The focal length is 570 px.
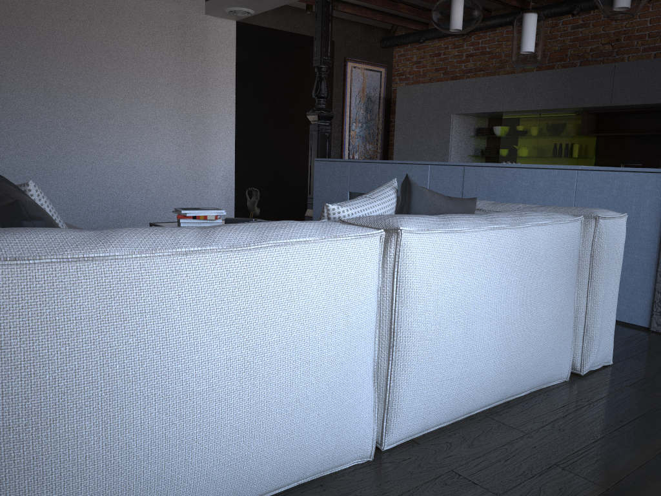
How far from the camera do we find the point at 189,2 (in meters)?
6.38

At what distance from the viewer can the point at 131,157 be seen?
20.4 ft

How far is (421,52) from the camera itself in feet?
26.1

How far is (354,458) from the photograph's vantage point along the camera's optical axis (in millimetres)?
1570

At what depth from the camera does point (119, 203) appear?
20.4 ft

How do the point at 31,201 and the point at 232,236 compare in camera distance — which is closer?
the point at 232,236

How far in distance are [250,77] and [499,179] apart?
21.9ft

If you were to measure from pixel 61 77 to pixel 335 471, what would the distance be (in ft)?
17.9

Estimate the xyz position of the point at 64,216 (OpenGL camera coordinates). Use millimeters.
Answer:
(-2730, 367, -5883)

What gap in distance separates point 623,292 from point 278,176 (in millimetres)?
6510

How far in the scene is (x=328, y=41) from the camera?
17.3ft

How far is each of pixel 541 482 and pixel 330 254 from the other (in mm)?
830

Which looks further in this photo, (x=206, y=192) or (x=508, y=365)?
(x=206, y=192)

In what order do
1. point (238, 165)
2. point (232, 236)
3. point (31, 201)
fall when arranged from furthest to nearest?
point (238, 165) → point (31, 201) → point (232, 236)

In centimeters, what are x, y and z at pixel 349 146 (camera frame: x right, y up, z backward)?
(27, 148, -806)

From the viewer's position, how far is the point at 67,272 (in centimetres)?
103

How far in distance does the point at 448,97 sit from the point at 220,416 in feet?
20.4

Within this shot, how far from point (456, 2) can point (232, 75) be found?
142 inches

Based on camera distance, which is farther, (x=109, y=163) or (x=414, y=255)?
(x=109, y=163)

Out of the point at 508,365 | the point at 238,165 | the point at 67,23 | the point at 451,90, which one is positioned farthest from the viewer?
the point at 238,165

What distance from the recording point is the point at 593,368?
2360 millimetres

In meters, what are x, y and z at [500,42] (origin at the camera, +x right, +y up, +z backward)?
(2.08, 2.55, -7.00)

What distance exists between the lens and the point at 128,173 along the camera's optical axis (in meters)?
6.23
